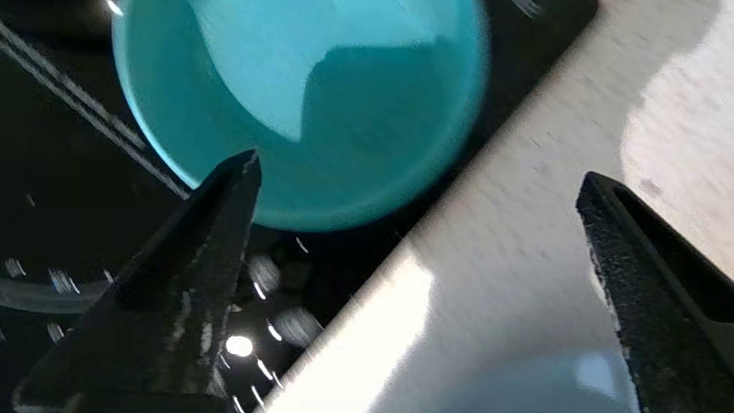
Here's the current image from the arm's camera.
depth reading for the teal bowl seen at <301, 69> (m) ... 0.19
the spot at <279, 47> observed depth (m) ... 0.19
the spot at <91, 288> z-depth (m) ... 0.19
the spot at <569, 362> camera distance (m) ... 0.21
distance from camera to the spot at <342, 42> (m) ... 0.19
